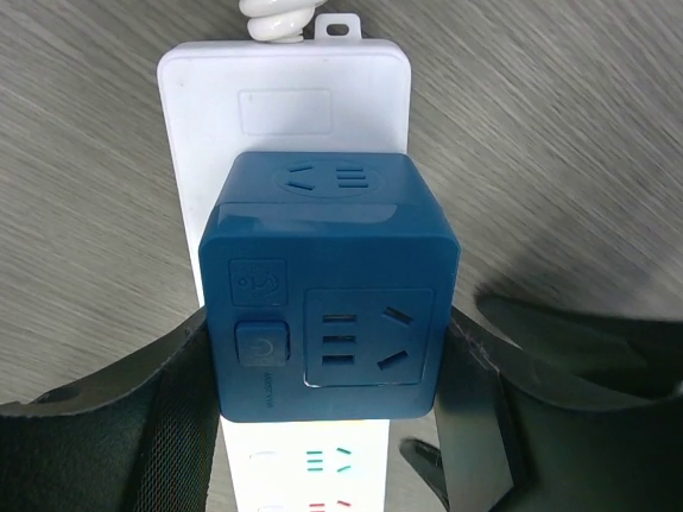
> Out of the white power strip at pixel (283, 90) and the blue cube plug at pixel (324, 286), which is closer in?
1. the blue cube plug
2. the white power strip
1
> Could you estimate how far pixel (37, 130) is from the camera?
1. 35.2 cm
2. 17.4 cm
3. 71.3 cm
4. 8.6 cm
2
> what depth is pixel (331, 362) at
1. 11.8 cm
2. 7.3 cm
1
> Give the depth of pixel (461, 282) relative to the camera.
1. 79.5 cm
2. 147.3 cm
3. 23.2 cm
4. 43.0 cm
3
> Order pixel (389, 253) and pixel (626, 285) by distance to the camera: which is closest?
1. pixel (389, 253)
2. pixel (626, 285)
1
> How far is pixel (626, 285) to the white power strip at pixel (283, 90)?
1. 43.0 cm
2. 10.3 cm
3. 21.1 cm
3
